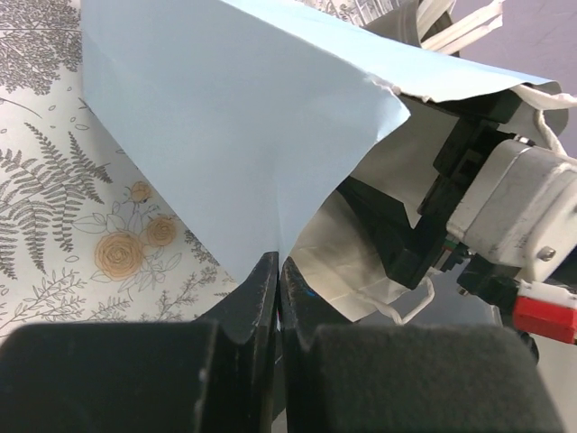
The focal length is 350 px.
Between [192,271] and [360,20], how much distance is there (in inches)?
18.59

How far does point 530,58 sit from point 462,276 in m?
0.656

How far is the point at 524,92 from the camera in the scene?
0.497 feet

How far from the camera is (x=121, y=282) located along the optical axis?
0.297m

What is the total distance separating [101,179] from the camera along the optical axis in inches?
11.46

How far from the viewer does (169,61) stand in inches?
7.14

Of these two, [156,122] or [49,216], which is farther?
[49,216]

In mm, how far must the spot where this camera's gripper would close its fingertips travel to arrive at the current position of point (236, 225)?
29

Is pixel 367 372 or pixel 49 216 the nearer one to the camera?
pixel 367 372

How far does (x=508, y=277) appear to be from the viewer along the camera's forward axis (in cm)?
13.2

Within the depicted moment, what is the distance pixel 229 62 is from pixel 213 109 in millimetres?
22

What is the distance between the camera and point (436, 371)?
30 millimetres

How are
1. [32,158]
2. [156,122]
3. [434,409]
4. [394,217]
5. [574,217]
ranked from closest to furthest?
[434,409] < [574,217] < [156,122] < [394,217] < [32,158]

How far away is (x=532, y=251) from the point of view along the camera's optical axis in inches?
4.86

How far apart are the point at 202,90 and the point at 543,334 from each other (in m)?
0.173

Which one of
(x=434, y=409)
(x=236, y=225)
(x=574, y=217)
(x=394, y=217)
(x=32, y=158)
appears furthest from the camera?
(x=32, y=158)

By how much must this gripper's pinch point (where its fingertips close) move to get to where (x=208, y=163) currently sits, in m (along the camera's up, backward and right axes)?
(0.045, -0.024, -0.034)

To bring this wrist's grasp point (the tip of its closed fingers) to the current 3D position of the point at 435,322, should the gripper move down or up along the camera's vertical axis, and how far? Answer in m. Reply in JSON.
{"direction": "down", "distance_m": 0.175}

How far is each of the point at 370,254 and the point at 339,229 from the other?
27 millimetres

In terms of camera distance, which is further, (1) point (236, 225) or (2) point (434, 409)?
(1) point (236, 225)

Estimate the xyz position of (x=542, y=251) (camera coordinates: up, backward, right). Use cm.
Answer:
(-1.1, -12.5, 9.3)

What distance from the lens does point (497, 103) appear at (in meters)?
0.162

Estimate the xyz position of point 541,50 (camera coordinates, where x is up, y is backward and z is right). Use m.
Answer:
(0.285, -0.590, 0.439)

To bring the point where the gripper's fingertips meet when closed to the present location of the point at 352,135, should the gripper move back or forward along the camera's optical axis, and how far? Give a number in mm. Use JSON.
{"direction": "back", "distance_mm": 32}

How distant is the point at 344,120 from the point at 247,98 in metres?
0.048

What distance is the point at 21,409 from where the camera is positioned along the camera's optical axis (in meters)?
0.029

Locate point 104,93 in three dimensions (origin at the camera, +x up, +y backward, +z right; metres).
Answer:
(0.090, -0.249, -0.126)
